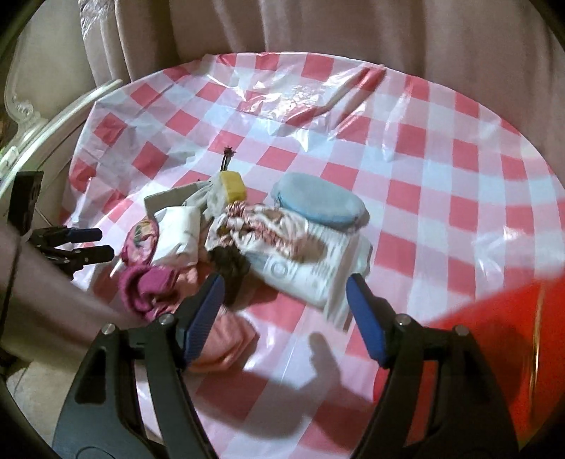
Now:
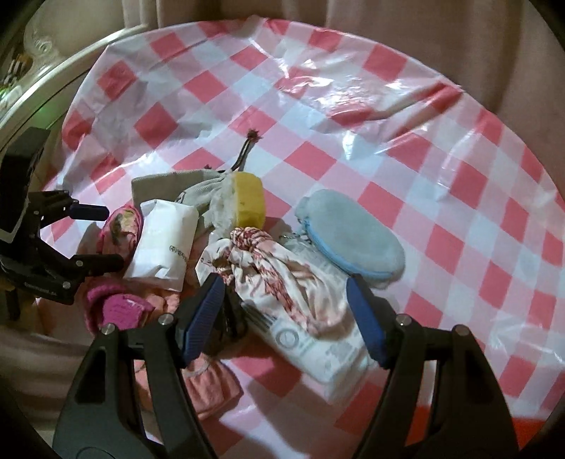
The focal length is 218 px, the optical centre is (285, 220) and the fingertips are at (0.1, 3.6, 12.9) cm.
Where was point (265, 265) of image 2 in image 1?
[252, 219]
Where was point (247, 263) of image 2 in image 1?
[240, 225]
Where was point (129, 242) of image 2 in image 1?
[150, 242]
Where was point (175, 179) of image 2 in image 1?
[176, 194]
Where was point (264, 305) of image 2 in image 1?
[257, 248]
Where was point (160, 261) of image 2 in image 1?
[178, 241]
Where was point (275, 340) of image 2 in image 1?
[270, 274]
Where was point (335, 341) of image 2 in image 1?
[316, 263]
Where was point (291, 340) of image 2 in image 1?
[282, 270]
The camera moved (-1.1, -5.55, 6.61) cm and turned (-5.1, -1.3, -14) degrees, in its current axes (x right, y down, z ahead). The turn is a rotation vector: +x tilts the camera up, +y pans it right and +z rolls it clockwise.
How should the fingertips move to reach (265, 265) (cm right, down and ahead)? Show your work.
Same point in image 1: (252, 219)
Lens distortion: small
With the camera's turn undone = (252, 219) rotated by (5.1, 1.3, 14) degrees = (260, 192)
Parallax in y = 192 − 265 = -73 px
Pixels from centre = 192 − 220 = -28 px
Depth = (focal length × move down − pixels from centre × move ahead) ÷ parallax = (218 × (-5.55) − (-28) × 6.61) ÷ (-73) = (-1209.9 − (-185.08)) ÷ (-73) = -1024.82 ÷ (-73) = 14.0 cm
Right of the camera = (x − centre x) × depth ÷ focal length = (265 − 285) × 14.0 ÷ 218 = -1.3 cm
Down from the camera = (y − centre y) × depth ÷ focal length = (265 − 220) × 14.0 ÷ 218 = 2.9 cm
Offset = (right, down, depth) − fingertips = (-1.3, 2.9, 14.0) − (0.1, 3.6, 12.9) = (-1.4, -0.7, 1.1) cm
Would the fingertips close on that exact spot? maybe
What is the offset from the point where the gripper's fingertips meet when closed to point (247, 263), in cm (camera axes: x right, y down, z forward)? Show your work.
Same point in image 1: (240, 225)
Lens distortion: small
With the camera's turn undone = (240, 225) rotated by (5.1, 1.3, 14) degrees = (247, 195)
Parallax in y = 195 − 263 = -68 px
Pixels from centre = 195 − 220 = -25 px
Depth = (focal length × move down − pixels from centre × move ahead) ÷ parallax = (218 × (-5.55) − (-25) × 6.61) ÷ (-68) = (-1209.9 − (-165.25)) ÷ (-68) = -1044.65 ÷ (-68) = 15.4 cm
Right of the camera = (x − centre x) × depth ÷ focal length = (247 − 285) × 15.4 ÷ 218 = -2.7 cm
Down from the camera = (y − centre y) × depth ÷ focal length = (263 − 220) × 15.4 ÷ 218 = 3.0 cm
Offset = (right, down, depth) − fingertips = (-2.7, 3.0, 15.4) − (0.1, 3.6, 12.9) = (-2.8, -0.6, 2.5) cm
Would the fingertips close on that exact spot? no
